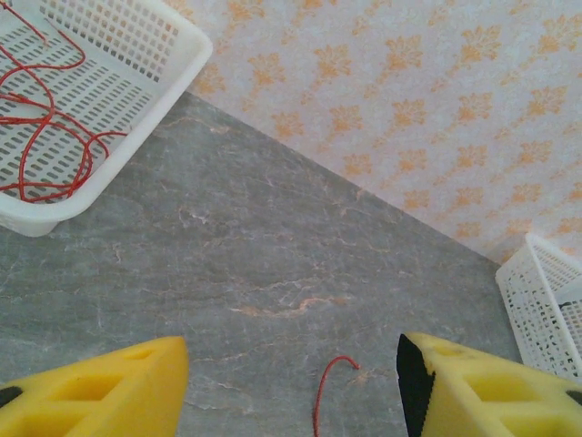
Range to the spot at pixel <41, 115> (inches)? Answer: about 15.5 in
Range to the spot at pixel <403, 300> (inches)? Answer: about 21.9 in
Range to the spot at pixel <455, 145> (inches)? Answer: about 22.8 in
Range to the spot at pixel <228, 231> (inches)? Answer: about 17.7 in
